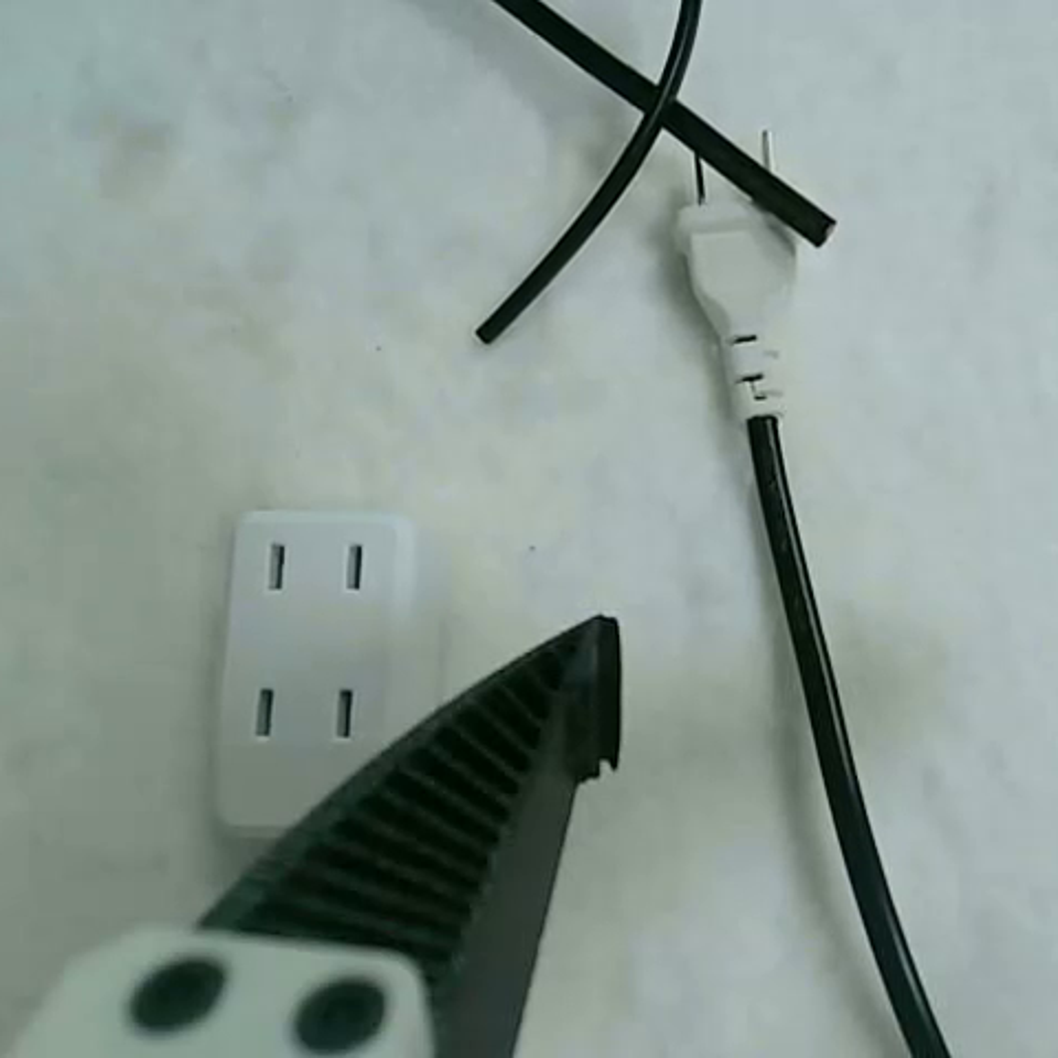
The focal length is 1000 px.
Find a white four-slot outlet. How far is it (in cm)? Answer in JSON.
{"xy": [314, 666], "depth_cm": 14.8}
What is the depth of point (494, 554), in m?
0.17
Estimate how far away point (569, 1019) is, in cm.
15.6
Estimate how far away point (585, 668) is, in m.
0.12
